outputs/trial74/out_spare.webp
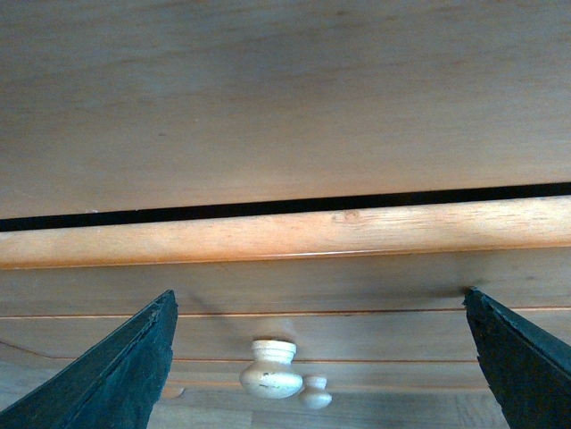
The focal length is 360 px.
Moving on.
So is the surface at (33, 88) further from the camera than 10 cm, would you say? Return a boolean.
false
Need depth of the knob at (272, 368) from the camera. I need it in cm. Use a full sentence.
The z-distance from the camera to the knob at (272, 368) is 13.0 cm.
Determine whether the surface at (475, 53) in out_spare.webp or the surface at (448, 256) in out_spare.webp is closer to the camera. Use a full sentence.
Of the surface at (448, 256) in out_spare.webp and the surface at (475, 53) in out_spare.webp, the one nearer the lens is the surface at (475, 53) in out_spare.webp.
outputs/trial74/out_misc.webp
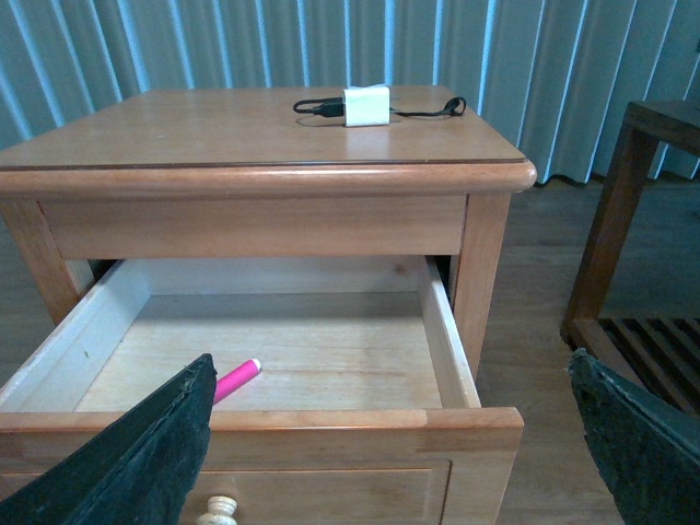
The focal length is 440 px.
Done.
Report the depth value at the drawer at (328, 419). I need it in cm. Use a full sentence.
The drawer at (328, 419) has a depth from the camera of 24.9 cm.
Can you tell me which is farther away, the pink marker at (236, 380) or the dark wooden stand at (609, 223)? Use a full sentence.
Of the pink marker at (236, 380) and the dark wooden stand at (609, 223), the more distant from the viewpoint is the dark wooden stand.
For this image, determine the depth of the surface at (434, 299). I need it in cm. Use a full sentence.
The z-distance from the camera to the surface at (434, 299) is 41.7 cm.
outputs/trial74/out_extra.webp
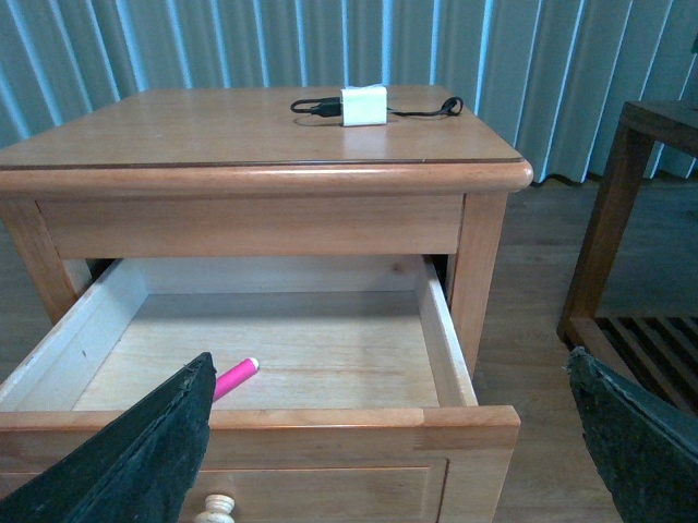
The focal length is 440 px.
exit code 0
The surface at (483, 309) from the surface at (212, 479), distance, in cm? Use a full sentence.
The vector from the surface at (483, 309) to the surface at (212, 479) has a length of 29.3 cm.
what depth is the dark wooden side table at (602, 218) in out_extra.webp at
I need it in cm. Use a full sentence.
Judging by eye, the dark wooden side table at (602, 218) in out_extra.webp is 76.8 cm from the camera.
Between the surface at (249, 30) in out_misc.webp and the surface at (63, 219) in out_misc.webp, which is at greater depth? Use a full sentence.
Seen from the camera, of the surface at (249, 30) in out_misc.webp and the surface at (63, 219) in out_misc.webp the further one is the surface at (249, 30) in out_misc.webp.
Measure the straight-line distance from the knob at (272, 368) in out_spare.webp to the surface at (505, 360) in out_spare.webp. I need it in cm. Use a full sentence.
As the crow flies, the knob at (272, 368) in out_spare.webp to the surface at (505, 360) in out_spare.webp is 7.7 cm.
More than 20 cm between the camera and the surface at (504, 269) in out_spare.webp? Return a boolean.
false
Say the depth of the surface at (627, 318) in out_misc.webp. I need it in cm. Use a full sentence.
Judging by eye, the surface at (627, 318) in out_misc.webp is 92.5 cm from the camera.
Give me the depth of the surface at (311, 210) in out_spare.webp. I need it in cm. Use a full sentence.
The camera is separated from the surface at (311, 210) in out_spare.webp by 8.6 cm.
